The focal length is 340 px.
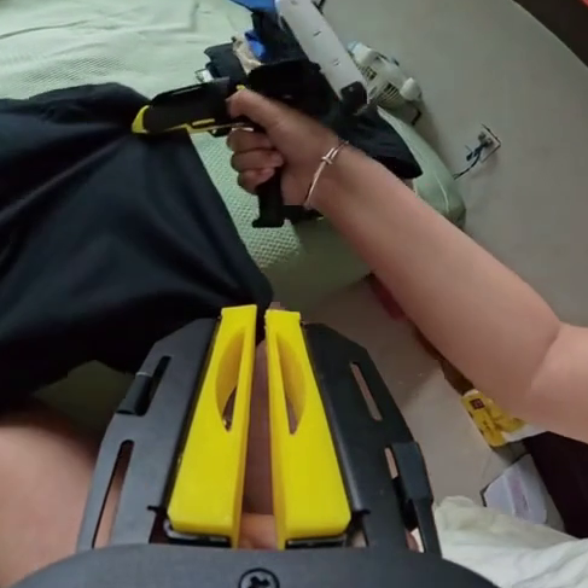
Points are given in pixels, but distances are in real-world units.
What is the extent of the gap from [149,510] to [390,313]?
54.39 inches

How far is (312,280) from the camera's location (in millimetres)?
548

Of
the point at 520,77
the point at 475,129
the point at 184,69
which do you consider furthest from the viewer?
the point at 475,129

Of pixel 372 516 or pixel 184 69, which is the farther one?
pixel 184 69

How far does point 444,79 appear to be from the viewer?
1078 millimetres

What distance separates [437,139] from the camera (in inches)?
47.32

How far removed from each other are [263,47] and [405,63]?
0.958m

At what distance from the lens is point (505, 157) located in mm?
1053

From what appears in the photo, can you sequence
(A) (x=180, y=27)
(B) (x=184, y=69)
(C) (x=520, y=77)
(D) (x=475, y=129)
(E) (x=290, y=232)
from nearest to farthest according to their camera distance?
(E) (x=290, y=232) → (B) (x=184, y=69) → (A) (x=180, y=27) → (C) (x=520, y=77) → (D) (x=475, y=129)

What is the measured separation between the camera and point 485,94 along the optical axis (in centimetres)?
100.7

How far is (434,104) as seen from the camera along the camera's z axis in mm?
1152

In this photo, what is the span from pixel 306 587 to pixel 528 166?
1370 millimetres

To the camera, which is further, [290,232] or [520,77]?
[520,77]

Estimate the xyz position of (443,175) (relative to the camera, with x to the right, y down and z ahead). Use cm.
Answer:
(48.8, -38.9, 102.2)

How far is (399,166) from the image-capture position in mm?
538

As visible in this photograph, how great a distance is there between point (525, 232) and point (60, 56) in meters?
1.444

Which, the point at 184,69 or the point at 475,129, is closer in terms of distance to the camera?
the point at 184,69

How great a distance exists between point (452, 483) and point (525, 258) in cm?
89.8

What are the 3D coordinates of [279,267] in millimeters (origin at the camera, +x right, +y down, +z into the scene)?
(-20, -38, 478)

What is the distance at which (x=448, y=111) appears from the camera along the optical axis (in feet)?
3.696

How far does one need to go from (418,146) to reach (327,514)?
116.9cm

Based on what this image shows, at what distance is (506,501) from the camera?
3.997 ft

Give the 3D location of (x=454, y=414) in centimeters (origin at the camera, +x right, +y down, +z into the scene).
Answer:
(69.0, 49.3, 129.4)
